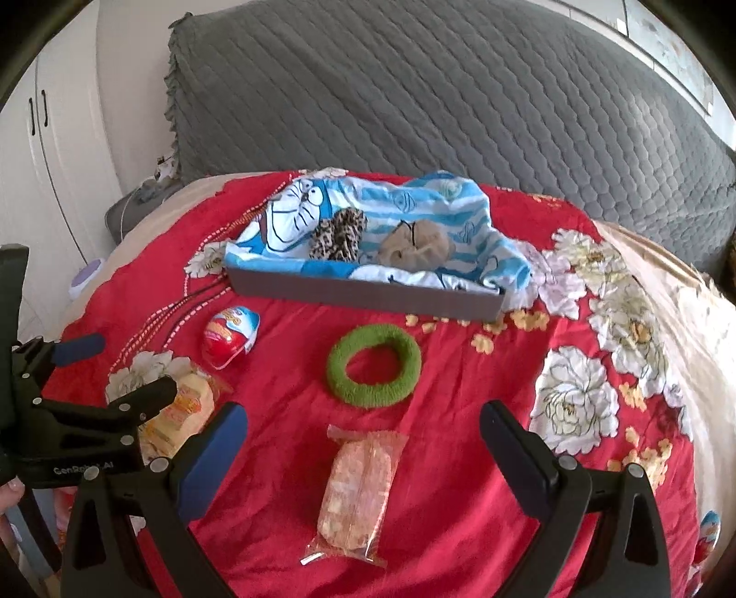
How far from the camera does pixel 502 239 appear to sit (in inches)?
10.38

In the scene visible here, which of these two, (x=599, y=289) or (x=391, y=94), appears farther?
(x=391, y=94)

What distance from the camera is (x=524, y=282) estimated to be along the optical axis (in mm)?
232

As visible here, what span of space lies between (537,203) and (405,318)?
39.3 cm

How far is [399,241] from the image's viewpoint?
0.977ft

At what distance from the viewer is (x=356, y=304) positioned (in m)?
0.287

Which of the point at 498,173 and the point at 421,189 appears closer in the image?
the point at 421,189

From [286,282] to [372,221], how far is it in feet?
0.602

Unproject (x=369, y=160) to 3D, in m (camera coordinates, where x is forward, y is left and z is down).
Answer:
(0.585, -0.010, -0.378)

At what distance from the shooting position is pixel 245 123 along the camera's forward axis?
54.9 centimetres

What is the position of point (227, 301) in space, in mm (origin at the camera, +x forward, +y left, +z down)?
(306, 162, -25)

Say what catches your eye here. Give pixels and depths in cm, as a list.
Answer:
- wafer pack (359,488): 15.3 cm

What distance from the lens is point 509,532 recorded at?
13.5cm

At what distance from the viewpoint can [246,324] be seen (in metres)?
0.249

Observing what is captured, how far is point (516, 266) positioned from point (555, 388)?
0.113 metres

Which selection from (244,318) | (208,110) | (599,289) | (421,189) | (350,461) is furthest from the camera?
(208,110)

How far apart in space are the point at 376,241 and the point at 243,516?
1.105 feet

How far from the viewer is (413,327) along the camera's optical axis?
0.268 metres
